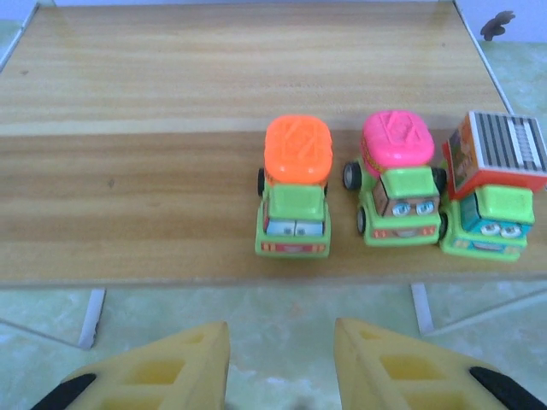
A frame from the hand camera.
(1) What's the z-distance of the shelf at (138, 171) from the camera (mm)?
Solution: 161 millimeters.
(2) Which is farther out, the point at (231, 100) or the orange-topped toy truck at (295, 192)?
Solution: The point at (231, 100).
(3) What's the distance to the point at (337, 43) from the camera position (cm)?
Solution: 21 centimeters.
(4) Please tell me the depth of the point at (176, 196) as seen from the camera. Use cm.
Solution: 15 centimeters.
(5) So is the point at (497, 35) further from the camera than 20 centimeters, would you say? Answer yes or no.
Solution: Yes.
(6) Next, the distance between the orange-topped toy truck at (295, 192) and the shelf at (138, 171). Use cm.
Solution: 8 centimeters.
